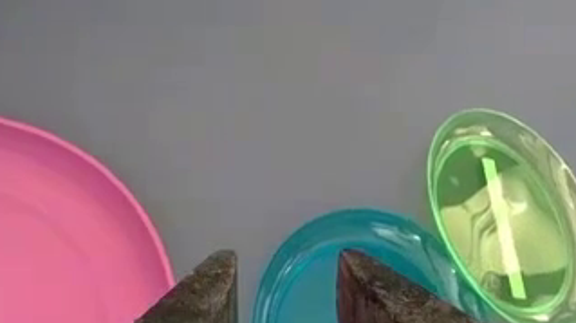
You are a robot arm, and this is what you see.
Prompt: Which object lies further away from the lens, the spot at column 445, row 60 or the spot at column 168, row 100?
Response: The spot at column 445, row 60

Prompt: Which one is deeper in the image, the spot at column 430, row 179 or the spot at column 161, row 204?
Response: The spot at column 430, row 179

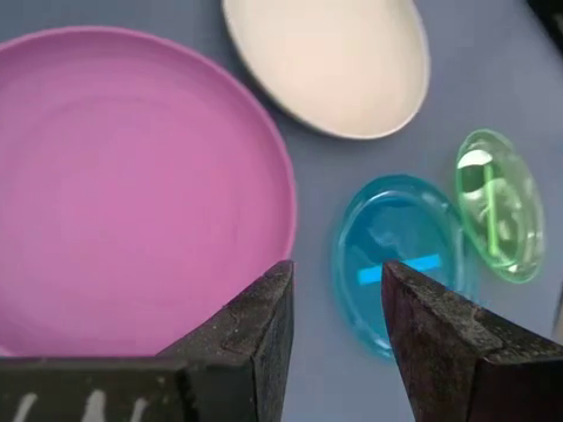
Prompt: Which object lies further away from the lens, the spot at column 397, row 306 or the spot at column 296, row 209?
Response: The spot at column 296, row 209

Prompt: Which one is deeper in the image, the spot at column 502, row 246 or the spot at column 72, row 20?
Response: The spot at column 502, row 246

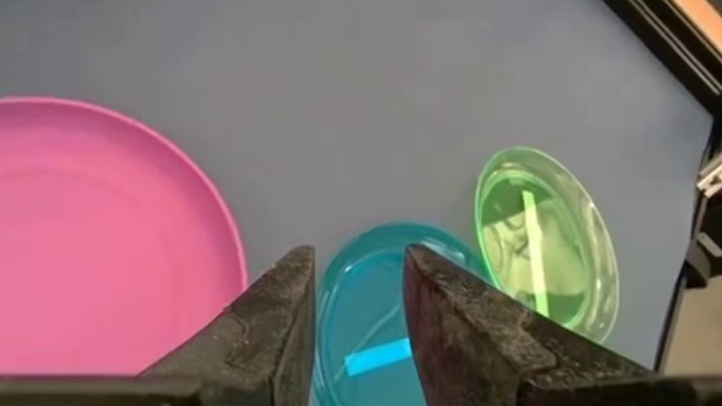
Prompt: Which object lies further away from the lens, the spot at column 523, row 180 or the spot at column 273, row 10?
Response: The spot at column 523, row 180

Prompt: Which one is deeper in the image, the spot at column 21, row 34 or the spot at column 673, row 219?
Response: The spot at column 673, row 219

